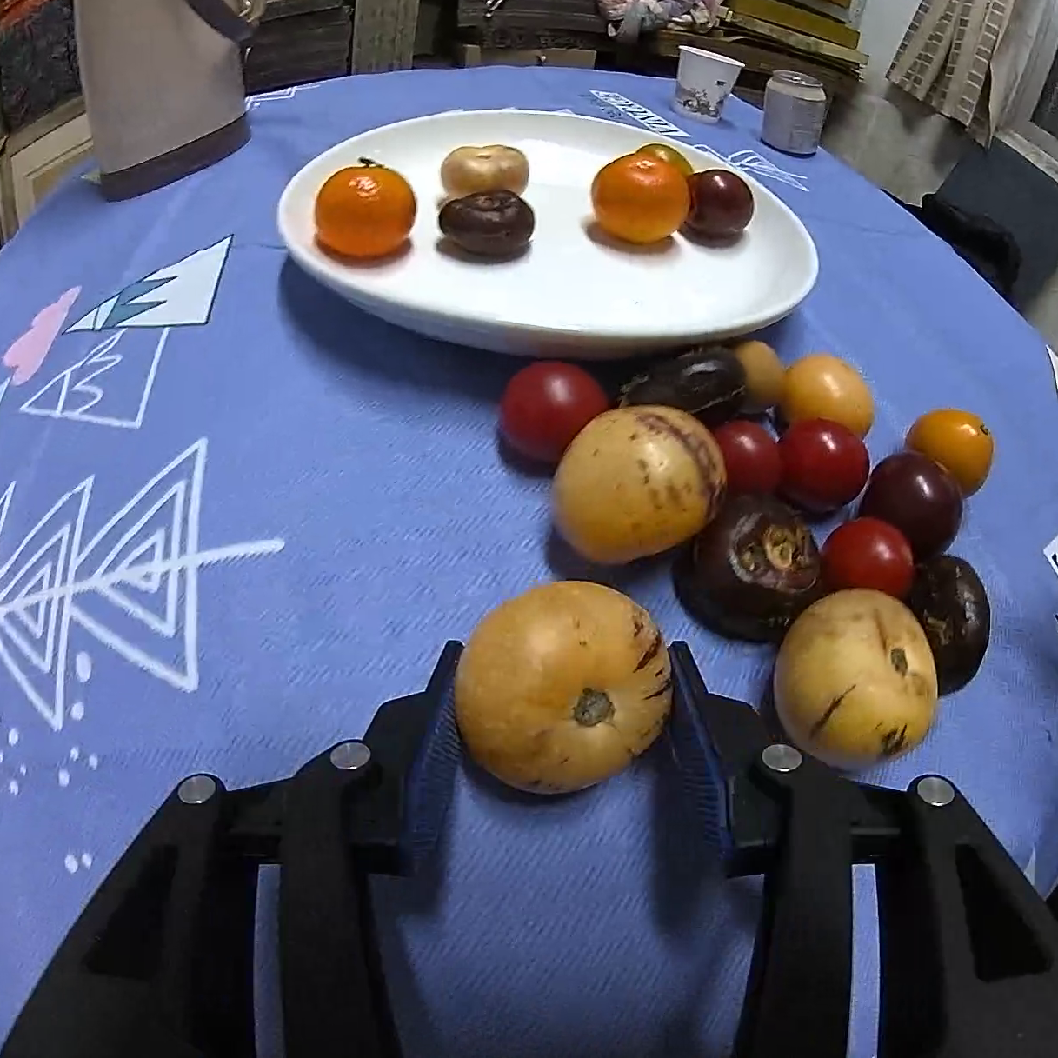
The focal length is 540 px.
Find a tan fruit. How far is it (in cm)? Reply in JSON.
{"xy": [563, 679], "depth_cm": 9.2}
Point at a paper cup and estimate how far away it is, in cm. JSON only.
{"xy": [708, 75], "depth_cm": 39.9}
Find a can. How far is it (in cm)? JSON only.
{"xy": [795, 98], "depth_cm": 37.7}
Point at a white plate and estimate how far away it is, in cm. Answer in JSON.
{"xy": [577, 295], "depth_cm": 20.6}
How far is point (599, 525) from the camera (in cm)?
12.3
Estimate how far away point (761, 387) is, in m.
0.171
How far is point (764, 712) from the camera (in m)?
0.129
